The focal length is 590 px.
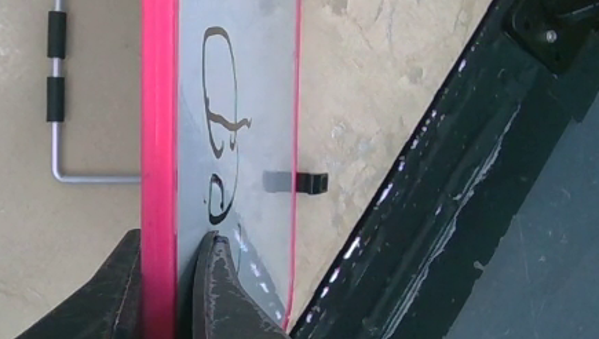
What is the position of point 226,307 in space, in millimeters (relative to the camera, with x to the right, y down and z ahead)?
(-12, 23, 97)

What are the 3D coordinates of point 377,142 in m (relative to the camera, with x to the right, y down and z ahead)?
(0.054, -0.019, 0.436)

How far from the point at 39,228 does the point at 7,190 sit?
28 millimetres

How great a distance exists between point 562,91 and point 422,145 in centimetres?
13.8

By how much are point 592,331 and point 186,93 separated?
0.539 meters

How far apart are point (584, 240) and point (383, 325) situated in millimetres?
203

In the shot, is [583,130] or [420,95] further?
[583,130]

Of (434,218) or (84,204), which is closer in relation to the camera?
(84,204)

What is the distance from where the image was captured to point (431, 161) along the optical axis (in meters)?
0.454

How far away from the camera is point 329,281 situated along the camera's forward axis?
1.399 feet

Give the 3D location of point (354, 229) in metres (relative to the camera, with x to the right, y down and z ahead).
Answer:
(0.037, 0.043, 0.436)

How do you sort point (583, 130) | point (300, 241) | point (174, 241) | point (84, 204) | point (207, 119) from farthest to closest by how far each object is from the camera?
1. point (583, 130)
2. point (300, 241)
3. point (84, 204)
4. point (207, 119)
5. point (174, 241)

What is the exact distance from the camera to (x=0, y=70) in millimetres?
307

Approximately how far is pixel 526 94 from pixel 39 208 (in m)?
0.371

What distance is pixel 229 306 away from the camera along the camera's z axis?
0.098m

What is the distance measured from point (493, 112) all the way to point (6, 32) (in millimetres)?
353

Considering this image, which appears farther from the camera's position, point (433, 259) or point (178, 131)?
point (433, 259)

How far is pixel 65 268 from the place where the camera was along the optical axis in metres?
0.337

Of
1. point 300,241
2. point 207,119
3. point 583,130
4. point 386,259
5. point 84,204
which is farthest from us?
point 583,130

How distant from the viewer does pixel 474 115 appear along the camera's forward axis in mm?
468

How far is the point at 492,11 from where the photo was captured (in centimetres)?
47.0

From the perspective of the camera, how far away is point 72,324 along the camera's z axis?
3.34 inches

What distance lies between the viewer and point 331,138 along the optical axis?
0.417 metres
